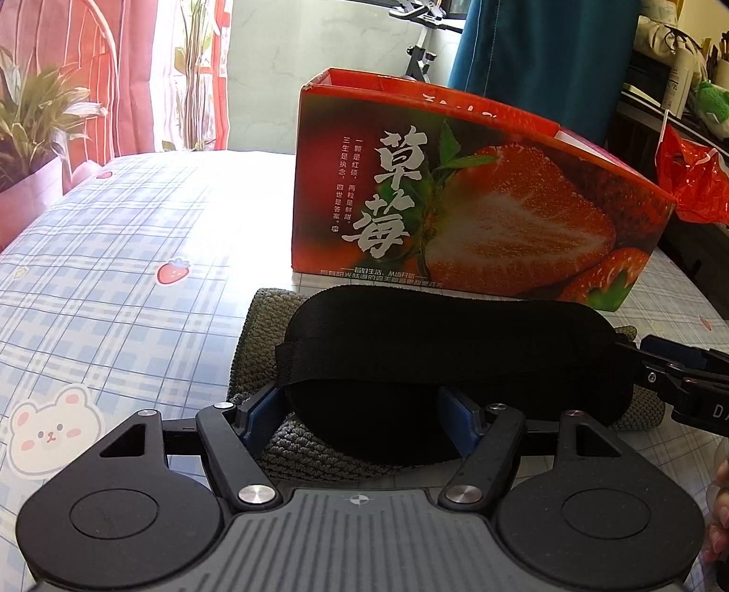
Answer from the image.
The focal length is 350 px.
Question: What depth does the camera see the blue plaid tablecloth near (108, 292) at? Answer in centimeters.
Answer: 19.6 cm

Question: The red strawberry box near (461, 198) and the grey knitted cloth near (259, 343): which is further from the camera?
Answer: the red strawberry box

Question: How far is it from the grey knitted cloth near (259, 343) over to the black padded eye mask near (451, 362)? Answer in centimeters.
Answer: 8.3 cm

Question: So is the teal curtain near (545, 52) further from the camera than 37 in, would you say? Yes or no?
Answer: no

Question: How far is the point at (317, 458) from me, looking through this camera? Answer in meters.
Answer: 0.127 m

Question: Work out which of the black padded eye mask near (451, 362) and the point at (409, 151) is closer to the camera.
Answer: the black padded eye mask near (451, 362)

